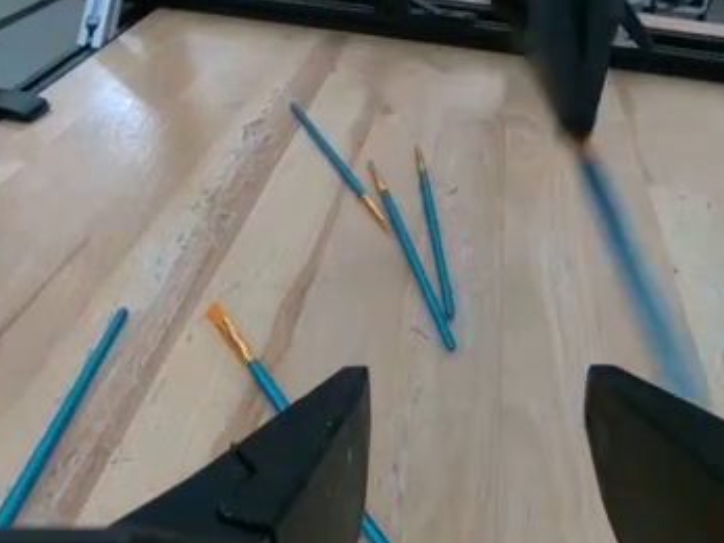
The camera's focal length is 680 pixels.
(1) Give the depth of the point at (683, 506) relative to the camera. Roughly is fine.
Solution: 0.07 m.
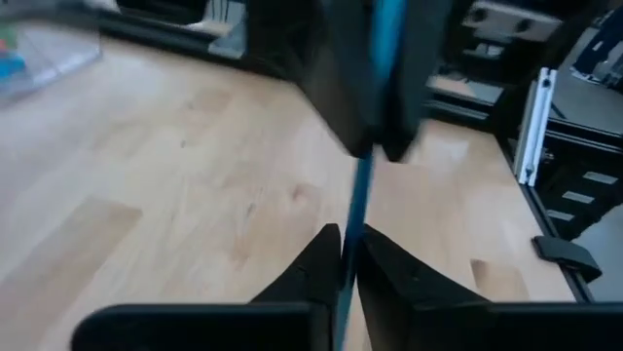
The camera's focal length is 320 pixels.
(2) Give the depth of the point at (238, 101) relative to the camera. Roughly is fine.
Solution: 0.41 m.
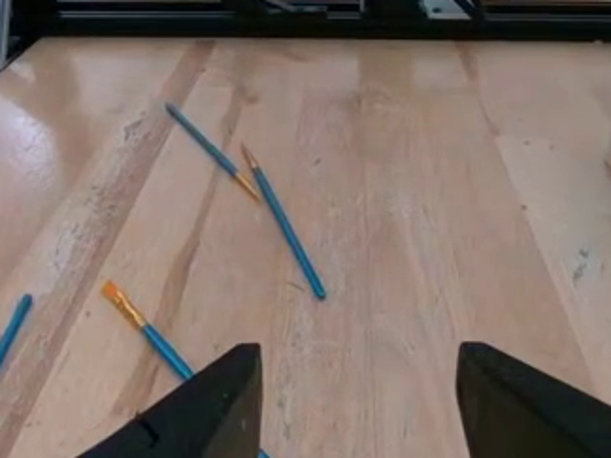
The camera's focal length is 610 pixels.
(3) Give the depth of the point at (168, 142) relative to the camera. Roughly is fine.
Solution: 0.44 m.
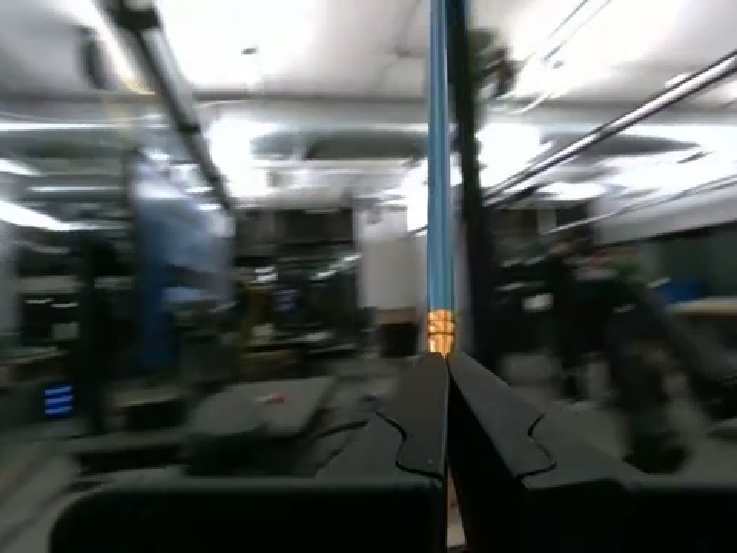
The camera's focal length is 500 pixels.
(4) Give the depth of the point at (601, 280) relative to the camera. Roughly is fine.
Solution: 0.75 m.
